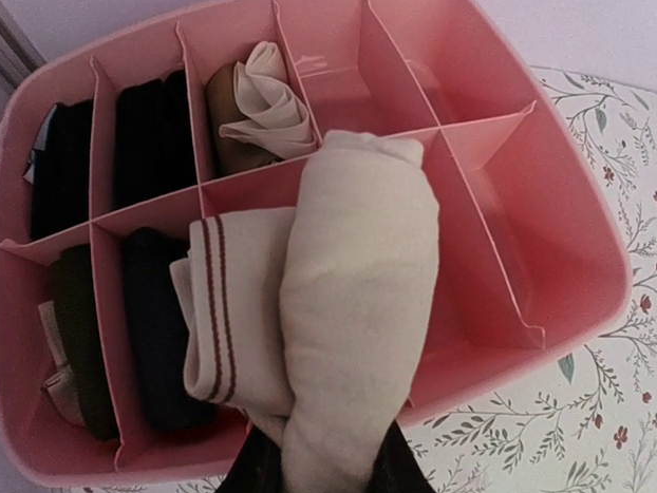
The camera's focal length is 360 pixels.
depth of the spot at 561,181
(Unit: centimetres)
16.0 centimetres
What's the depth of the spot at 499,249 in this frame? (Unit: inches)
8.5 inches
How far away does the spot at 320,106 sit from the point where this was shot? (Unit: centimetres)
24.6 centimetres
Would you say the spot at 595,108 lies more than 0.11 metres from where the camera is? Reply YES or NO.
YES
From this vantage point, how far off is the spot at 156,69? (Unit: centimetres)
19.8 centimetres
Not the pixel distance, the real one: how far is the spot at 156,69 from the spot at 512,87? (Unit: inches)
8.7 inches
